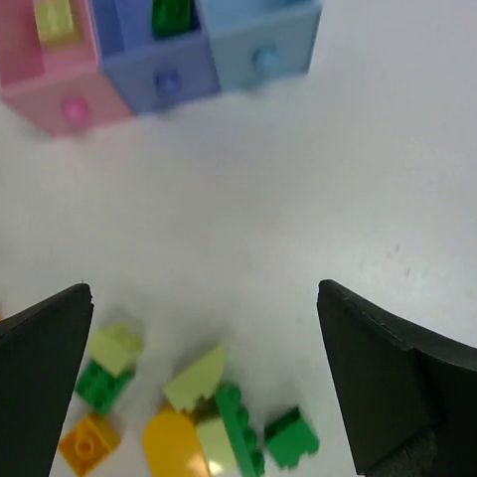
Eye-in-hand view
Suppose a robot drags the purple-blue bin at x=157, y=75 a little to the left. Relative to the image, is that toward the centre or away from the centre?
away from the centre
Which vertical edge of the frame is the closest one to the purple-blue bin at x=157, y=75, right or left?
left
